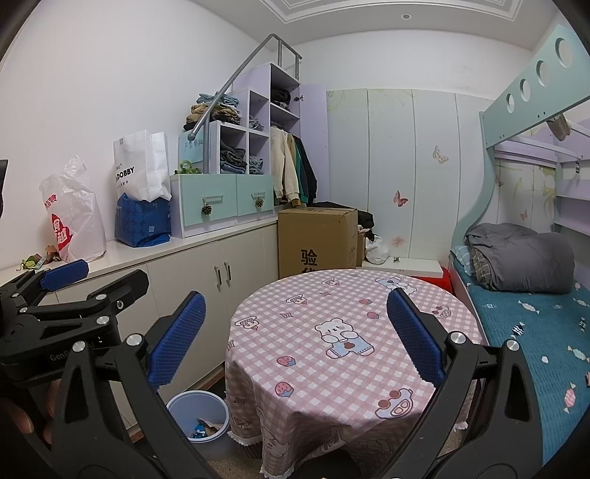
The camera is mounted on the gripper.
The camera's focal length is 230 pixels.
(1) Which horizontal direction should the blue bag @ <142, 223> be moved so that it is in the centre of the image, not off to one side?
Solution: Right
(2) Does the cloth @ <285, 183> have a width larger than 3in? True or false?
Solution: True
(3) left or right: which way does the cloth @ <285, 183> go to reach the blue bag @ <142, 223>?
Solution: Left
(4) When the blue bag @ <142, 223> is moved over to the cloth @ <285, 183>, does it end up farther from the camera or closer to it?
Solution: Farther
